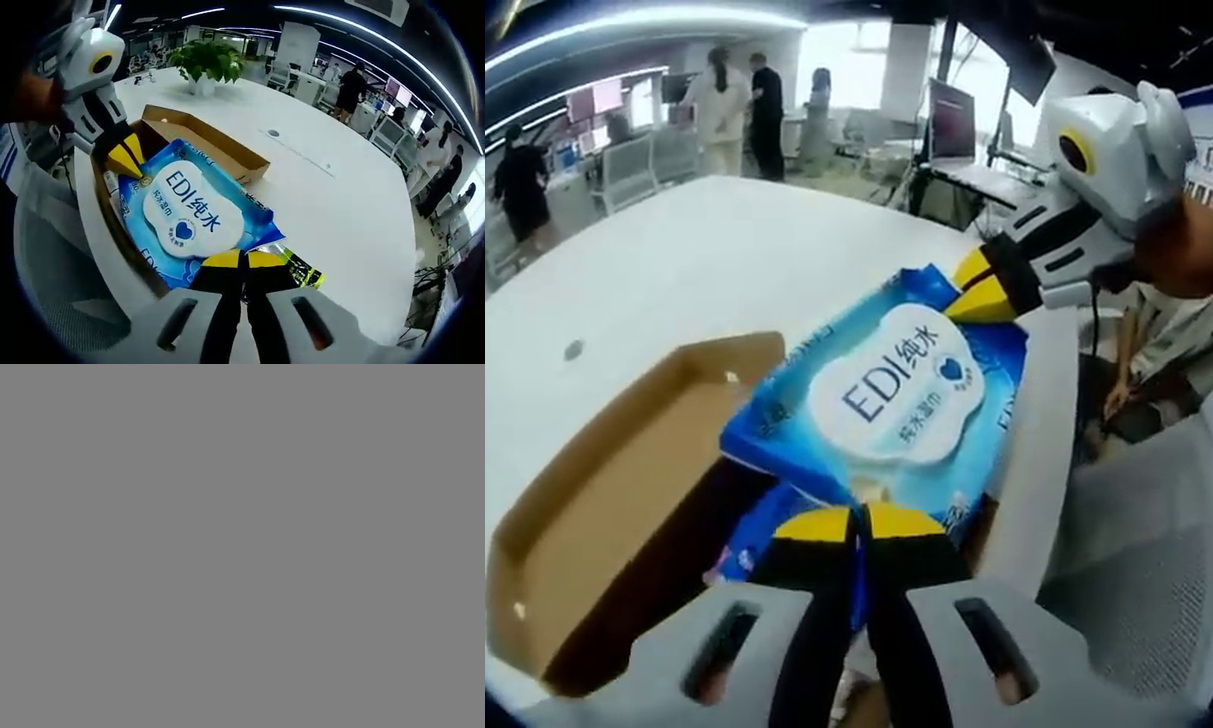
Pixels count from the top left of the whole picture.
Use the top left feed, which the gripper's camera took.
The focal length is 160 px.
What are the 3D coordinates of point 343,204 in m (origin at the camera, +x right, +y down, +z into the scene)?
(0.256, 0.066, 0.349)

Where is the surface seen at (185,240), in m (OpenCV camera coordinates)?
(-0.048, 0.050, 0.120)

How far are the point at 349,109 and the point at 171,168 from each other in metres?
2.919

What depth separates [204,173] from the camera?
15.8 centimetres

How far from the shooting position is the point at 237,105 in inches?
26.06

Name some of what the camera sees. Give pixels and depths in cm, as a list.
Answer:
- green-and-black packet [299, 269]: 22.8 cm
- box [219, 147]: 39.7 cm
- pack [190, 216]: 13.2 cm
- table [334, 197]: 36.2 cm
- potted plant [206, 61]: 53.4 cm

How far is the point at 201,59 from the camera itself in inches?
20.65

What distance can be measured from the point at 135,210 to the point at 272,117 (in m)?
0.607

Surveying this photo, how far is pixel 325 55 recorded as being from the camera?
12.190ft

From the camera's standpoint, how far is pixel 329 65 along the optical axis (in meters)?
3.808

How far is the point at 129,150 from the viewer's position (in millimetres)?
143

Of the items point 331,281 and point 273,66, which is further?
point 273,66

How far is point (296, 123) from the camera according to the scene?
0.622 meters

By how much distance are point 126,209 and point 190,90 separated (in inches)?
30.28

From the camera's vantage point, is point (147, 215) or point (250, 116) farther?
point (250, 116)

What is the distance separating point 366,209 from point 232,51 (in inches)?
31.80

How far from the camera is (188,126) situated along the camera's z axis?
1.448 ft

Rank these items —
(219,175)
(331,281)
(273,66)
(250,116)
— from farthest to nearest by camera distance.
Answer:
(273,66)
(250,116)
(331,281)
(219,175)
